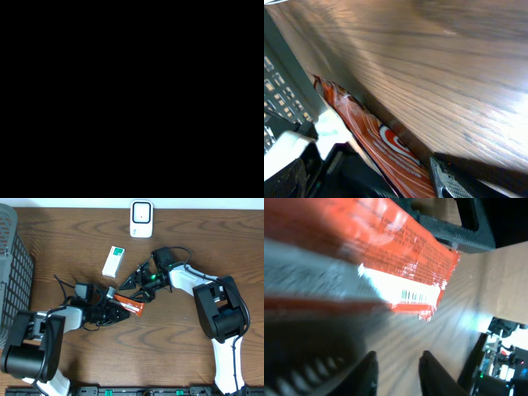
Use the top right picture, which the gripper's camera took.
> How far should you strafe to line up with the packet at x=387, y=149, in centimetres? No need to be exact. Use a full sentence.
Lining my fingers up with the packet at x=387, y=149 takes a sideways move of 1 centimetre to the right.
